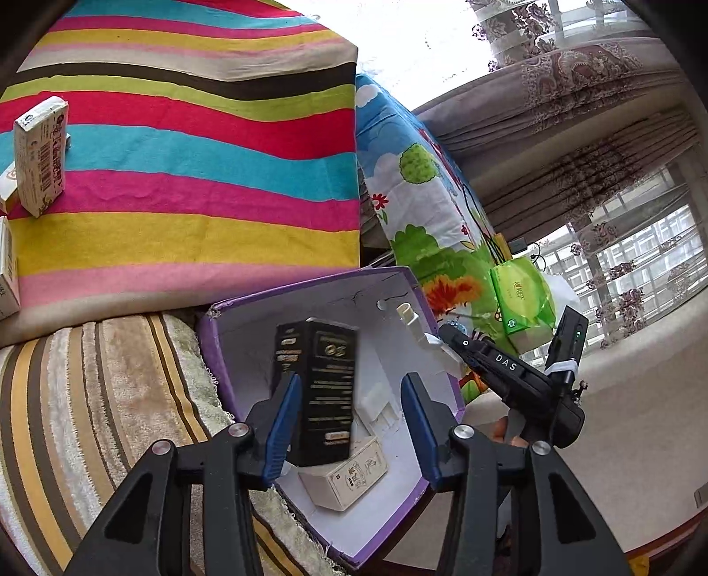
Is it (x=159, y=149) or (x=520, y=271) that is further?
(x=520, y=271)

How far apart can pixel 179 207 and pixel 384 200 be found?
0.379 m

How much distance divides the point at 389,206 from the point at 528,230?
1004mm

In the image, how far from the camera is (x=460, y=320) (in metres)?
0.414

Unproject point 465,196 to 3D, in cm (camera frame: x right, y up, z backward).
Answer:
(28.7, 27.1, -59.1)

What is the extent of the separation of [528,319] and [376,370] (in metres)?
0.254

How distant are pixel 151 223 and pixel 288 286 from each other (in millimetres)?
120

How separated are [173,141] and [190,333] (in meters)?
0.183

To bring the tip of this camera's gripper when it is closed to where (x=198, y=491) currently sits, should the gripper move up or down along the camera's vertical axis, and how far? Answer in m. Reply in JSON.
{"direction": "down", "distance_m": 0.035}

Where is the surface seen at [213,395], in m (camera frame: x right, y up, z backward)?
(-0.079, -0.051, -0.140)

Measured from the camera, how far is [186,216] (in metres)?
0.174

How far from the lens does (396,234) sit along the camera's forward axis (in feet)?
1.543

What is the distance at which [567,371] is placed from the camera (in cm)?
16.6

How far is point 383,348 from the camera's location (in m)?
0.440

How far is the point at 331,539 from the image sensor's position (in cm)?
19.5

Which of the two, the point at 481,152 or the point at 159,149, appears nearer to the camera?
the point at 159,149

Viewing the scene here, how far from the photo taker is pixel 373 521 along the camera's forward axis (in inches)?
8.26

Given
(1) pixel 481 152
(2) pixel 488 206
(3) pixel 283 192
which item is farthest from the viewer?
(2) pixel 488 206

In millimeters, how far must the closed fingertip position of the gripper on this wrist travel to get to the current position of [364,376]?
287

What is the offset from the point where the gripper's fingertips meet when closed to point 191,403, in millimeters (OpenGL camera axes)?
(-77, -13, 19)

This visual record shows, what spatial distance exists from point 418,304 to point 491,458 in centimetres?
34.5

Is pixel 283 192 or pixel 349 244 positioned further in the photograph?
pixel 349 244

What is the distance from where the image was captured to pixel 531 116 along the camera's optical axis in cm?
61.6

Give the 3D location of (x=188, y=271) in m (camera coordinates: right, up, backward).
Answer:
(-0.109, 0.024, -0.161)

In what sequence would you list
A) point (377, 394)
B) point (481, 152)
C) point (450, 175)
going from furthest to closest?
point (481, 152) → point (450, 175) → point (377, 394)

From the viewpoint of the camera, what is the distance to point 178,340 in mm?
137

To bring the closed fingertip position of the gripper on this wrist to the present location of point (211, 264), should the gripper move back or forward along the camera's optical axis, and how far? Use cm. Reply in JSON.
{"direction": "forward", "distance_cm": 4.8}
